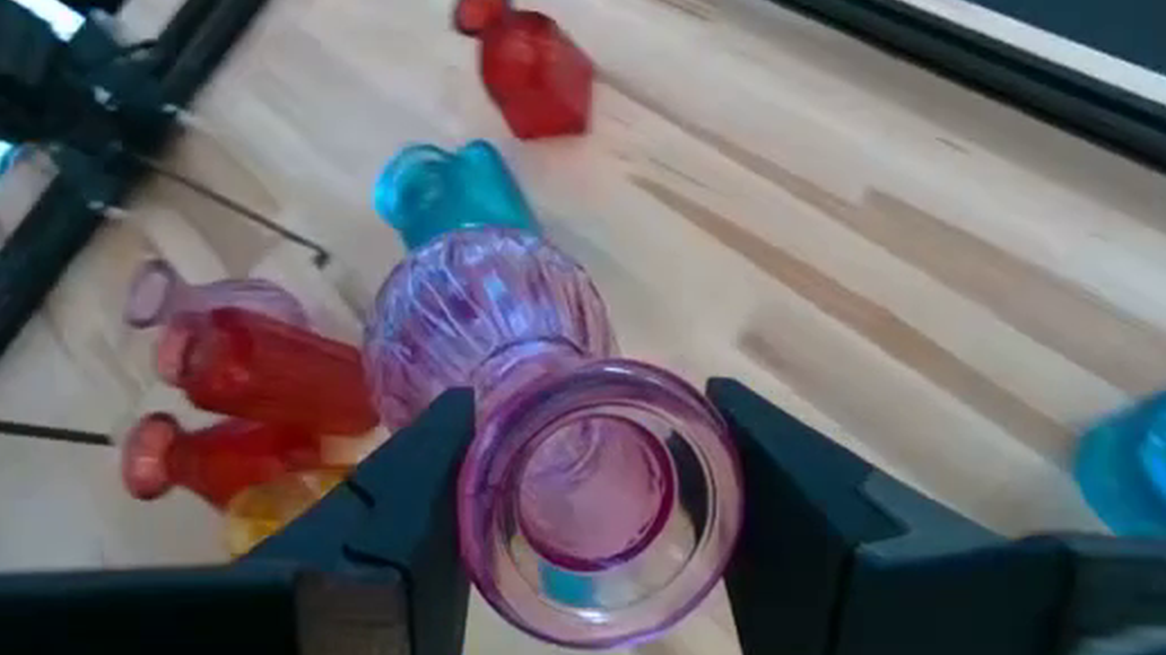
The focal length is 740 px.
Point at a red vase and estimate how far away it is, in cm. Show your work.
Location: (534, 62)
Edges: (485, 84), (566, 34)
Size in pixels = sqrt((566 - 485)^2 + (84 - 34)^2) = 95 px
Real size ≈ 5.8 cm
Depth = focal length * real size / size in pixels = 740 * 5.8 / 95 = 45.2 cm
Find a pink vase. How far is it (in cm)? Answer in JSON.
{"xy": [599, 486], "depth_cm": 8.8}
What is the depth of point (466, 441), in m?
0.085
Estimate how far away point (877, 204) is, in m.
0.393
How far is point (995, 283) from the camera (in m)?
0.360
